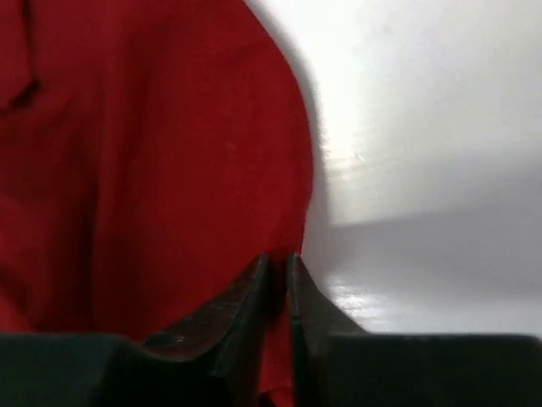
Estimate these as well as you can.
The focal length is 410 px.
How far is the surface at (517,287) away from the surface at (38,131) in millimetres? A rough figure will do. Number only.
219

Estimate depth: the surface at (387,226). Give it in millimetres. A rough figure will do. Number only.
156

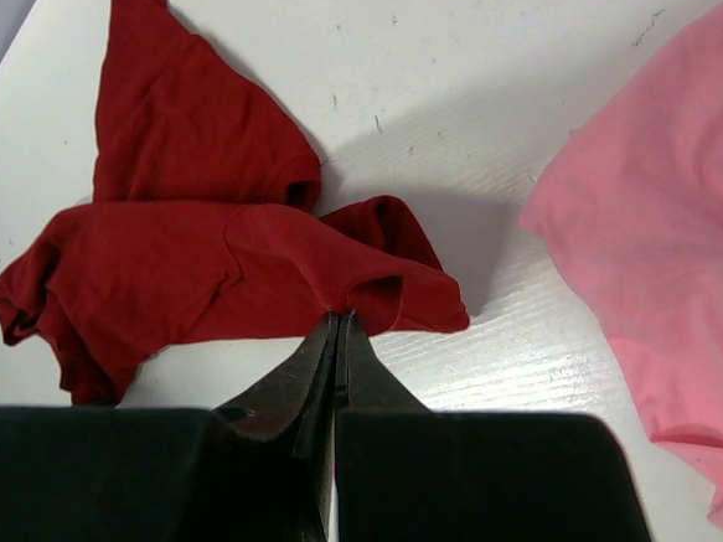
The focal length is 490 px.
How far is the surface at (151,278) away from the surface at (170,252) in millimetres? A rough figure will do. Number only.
39

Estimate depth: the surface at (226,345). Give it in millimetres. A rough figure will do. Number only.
421

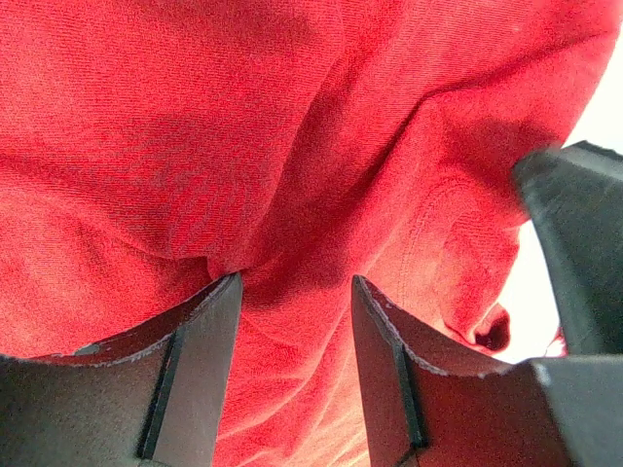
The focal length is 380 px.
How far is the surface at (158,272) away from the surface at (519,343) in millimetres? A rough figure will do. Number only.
331

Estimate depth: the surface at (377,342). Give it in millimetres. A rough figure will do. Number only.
93

